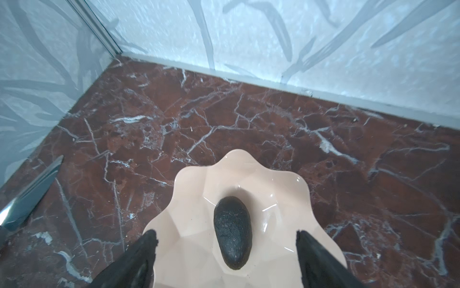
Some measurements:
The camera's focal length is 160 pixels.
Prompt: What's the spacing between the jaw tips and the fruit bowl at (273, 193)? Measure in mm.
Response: 183 mm

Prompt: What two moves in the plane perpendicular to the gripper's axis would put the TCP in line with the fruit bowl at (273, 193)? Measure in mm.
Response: right by 82 mm, down by 93 mm

